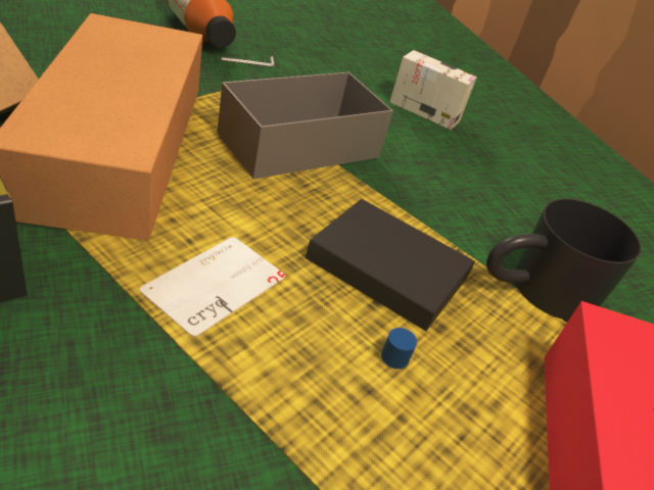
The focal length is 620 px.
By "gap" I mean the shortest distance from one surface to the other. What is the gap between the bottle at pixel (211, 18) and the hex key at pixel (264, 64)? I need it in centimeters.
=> approx. 1.0 centimetres
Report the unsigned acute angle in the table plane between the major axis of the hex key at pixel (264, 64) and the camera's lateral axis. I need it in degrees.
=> approx. 8 deg
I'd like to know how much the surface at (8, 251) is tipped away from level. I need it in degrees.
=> approx. 90 deg
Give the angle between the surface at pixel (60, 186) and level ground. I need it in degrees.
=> approx. 90 deg
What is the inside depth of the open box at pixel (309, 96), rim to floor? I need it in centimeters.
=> approx. 4.9 centimetres
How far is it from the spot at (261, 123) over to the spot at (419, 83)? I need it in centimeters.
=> approx. 18.5 centimetres
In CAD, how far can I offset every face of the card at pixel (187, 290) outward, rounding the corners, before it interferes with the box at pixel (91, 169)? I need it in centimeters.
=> approx. 3.2 centimetres
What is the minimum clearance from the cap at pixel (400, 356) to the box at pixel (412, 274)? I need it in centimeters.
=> approx. 2.6 centimetres
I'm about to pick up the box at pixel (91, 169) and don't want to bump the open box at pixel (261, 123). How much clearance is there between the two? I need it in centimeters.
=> approx. 2.7 centimetres
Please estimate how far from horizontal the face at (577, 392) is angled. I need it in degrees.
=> approx. 90 deg
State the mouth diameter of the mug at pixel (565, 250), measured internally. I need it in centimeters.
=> approx. 7.0 centimetres
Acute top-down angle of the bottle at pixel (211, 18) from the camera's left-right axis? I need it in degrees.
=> approx. 61 deg
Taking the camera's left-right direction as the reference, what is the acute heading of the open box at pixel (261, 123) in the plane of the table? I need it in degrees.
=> approx. 31 deg
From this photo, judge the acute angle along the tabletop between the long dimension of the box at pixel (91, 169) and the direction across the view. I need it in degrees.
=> approx. 90 deg
